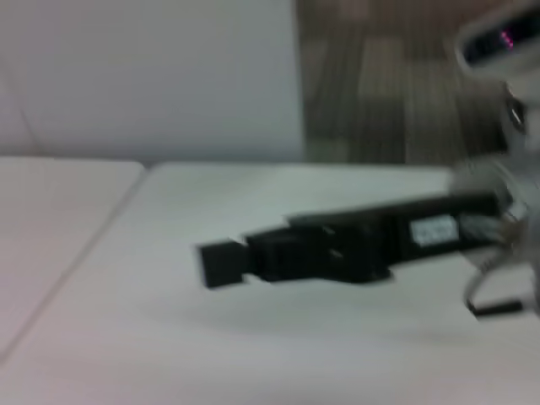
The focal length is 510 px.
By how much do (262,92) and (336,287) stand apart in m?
0.252

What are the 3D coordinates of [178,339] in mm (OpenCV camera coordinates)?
(-71, 112, 429)

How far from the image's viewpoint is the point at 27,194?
65.3cm

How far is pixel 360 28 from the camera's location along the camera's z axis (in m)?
3.178

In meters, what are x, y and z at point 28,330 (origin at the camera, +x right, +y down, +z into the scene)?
(-0.207, 0.110, 0.456)

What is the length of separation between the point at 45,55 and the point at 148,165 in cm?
17.9

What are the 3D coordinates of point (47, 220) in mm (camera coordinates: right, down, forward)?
(-250, 18, 600)

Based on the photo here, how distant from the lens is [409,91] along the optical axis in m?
2.346

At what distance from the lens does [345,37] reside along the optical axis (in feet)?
10.071

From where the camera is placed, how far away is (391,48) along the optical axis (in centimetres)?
283.5

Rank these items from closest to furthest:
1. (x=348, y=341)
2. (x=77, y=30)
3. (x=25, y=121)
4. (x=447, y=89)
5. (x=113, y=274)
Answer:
(x=348, y=341) → (x=113, y=274) → (x=77, y=30) → (x=25, y=121) → (x=447, y=89)

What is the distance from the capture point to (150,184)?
0.644m

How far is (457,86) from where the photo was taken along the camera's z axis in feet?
7.667

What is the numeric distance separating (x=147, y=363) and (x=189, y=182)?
0.274 m

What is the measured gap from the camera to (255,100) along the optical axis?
60.1cm

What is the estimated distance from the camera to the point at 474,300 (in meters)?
0.430

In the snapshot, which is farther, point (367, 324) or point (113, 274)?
point (113, 274)

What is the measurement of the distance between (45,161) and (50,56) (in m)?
0.166

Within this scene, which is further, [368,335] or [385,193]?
[385,193]

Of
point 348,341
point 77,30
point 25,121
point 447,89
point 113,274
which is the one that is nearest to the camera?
point 348,341

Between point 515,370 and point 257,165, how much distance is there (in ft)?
1.248

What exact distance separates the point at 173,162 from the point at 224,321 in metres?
0.300

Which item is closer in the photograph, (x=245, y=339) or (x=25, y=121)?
(x=245, y=339)
